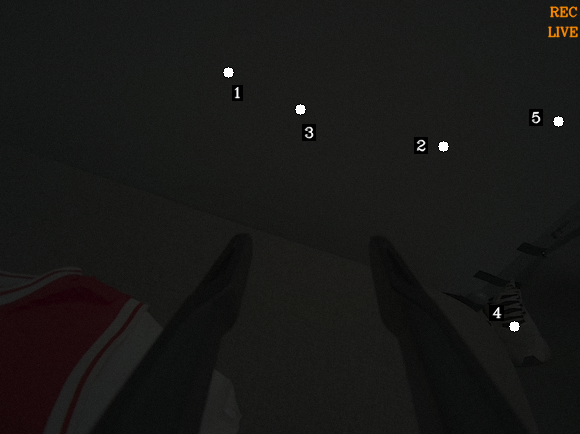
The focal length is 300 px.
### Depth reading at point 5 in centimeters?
37.5 cm

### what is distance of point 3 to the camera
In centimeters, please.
46.1 cm

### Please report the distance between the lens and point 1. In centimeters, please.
45.7 cm

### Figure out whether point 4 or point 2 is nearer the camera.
Point 2

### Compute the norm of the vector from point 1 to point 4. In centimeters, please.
79.9 cm

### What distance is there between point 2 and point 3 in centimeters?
22.5 cm

